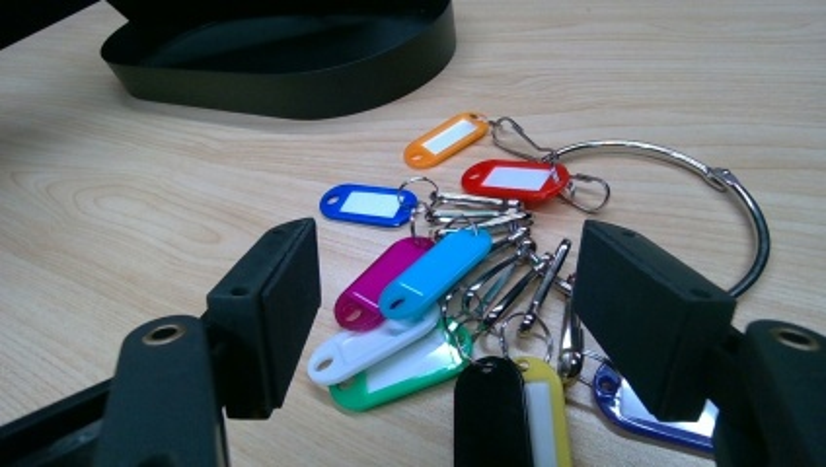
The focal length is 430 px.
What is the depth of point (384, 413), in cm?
12.8
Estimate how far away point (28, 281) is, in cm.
20.2
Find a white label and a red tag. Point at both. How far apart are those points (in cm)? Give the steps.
White label: pixel (462, 127), depth ≈ 21.5 cm
Red tag: pixel (532, 181), depth ≈ 17.0 cm
Offset in the image plane ≈ 4.0 cm
Depth offset = 21.5 - 17.0 = 4.5 cm
Total distance = √(offset in the image plane² + depth offset²) = √(4.0² + 4.5²) = 6.0 cm
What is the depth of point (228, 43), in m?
0.370
